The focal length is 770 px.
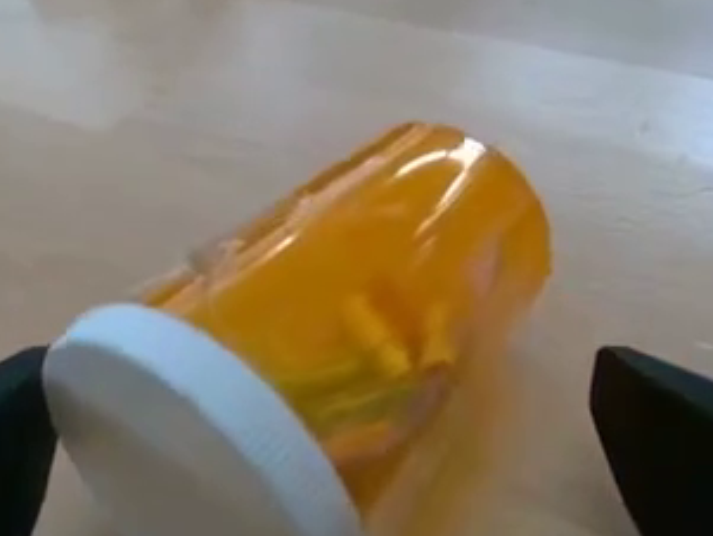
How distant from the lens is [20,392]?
0.084m

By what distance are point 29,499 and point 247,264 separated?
0.124ft

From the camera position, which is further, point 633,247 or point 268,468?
point 633,247

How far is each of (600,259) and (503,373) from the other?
0.036 metres

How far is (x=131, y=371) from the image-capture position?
7.8 centimetres

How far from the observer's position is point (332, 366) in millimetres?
86

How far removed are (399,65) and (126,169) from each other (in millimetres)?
83

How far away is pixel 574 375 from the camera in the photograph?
5.18 inches

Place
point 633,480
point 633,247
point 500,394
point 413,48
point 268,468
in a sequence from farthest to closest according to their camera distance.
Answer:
point 413,48 → point 633,247 → point 500,394 → point 633,480 → point 268,468

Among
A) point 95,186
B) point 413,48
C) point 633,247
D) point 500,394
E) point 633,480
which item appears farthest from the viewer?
point 413,48

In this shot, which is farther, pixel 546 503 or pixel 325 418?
pixel 546 503

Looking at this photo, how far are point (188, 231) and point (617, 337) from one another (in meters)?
0.087

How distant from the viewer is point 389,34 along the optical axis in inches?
9.12

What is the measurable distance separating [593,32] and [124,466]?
18.9 cm

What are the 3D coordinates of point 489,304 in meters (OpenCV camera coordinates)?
(0.018, 0.005, 0.109)

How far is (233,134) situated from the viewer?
0.635 feet

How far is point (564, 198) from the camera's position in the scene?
0.168m

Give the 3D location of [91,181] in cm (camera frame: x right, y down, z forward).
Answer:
(-6.5, -2.1, 18.0)

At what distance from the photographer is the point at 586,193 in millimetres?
169

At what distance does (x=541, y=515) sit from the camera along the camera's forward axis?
0.371 ft

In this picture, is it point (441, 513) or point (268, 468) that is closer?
point (268, 468)

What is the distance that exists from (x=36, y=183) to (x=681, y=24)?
0.183 meters

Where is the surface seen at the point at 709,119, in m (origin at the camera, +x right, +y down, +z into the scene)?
(0.083, -0.035, 0.189)
